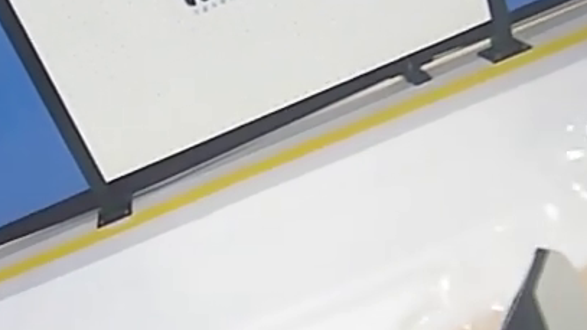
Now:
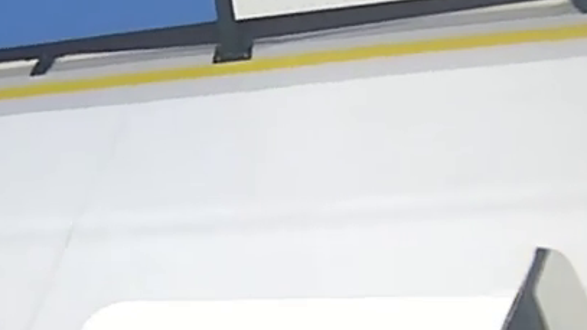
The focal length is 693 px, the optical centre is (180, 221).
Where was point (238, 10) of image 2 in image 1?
[106, 173]
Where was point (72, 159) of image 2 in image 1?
out of view
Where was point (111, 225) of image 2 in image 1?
out of view
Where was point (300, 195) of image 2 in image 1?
out of view
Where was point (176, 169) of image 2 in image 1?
out of view
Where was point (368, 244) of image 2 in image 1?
out of view
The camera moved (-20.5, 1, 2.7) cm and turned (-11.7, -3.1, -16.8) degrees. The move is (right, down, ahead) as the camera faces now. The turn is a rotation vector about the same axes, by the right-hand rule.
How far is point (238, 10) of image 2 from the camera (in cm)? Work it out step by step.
Same point in image 1: (106, 173)
Lens distortion: small
Without the rotation = (106, 173) rotated by (11.7, 3.1, 16.8) degrees = (180, 14)
Disparity in x = 180 - 238 = -58 px
Pixels from centre = 180 - 180 = 0 px
Depth = (focal length * move right - pixels from centre * move ahead) / disparity = (693 * (-20.5) - 0 * 2.7) / (-58) = (-14206.5 - 0) / (-58) = -14206.5 / (-58) = 244.9 cm
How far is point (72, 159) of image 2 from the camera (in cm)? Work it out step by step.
Same point in image 1: out of view, so can't triangulate
Estimated depth ≈ 212.2 cm
